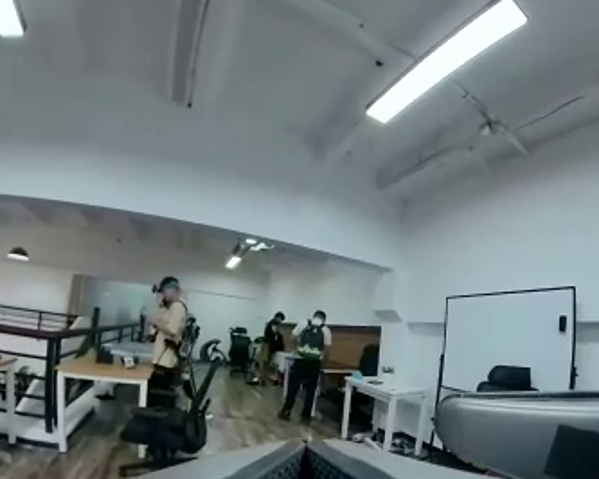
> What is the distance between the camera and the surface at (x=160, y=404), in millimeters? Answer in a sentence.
Relative to the camera, the surface at (x=160, y=404) sits at a depth of 1841 millimeters.
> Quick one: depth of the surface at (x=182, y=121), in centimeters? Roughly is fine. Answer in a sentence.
From where the picture was taken, the surface at (x=182, y=121) is about 266 centimeters away.
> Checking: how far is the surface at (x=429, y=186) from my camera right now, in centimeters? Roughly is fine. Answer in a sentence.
The estimated depth of the surface at (x=429, y=186) from the camera is 326 centimeters.
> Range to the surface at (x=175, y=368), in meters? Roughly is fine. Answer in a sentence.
The camera sees the surface at (x=175, y=368) at a depth of 2.28 meters.
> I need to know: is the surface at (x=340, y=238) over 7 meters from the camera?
no
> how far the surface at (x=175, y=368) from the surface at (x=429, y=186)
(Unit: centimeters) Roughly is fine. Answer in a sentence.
The distance from the surface at (x=175, y=368) to the surface at (x=429, y=186) is 354 centimeters.
